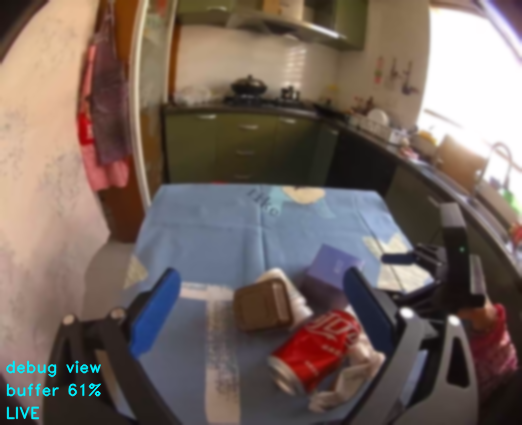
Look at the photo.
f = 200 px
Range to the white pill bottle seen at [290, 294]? about 237 millimeters
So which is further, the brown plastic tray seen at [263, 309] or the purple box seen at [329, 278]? the purple box
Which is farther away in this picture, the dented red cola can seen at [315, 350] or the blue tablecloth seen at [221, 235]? the blue tablecloth
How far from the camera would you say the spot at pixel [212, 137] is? about 1424 millimeters
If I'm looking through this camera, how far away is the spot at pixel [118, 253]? about 1086 millimeters
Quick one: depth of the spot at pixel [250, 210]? about 432 millimeters
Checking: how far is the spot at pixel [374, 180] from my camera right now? about 1080 millimeters
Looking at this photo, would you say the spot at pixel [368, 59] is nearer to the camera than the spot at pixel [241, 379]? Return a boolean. false
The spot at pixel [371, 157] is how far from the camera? about 1067 millimeters
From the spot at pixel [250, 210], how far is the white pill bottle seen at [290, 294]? about 232 millimeters
